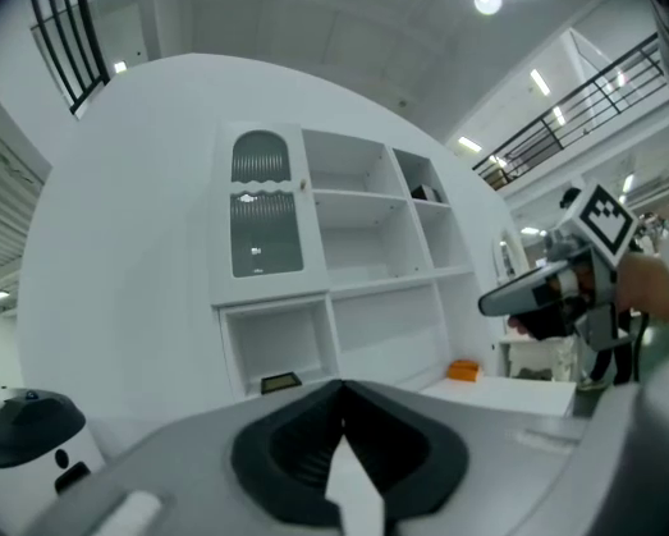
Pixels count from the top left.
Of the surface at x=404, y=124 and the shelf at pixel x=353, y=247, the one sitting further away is the surface at x=404, y=124.
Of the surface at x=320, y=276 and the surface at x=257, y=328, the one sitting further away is the surface at x=257, y=328.
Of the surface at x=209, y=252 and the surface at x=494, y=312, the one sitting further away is the surface at x=209, y=252.
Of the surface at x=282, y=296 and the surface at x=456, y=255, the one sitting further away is the surface at x=456, y=255.
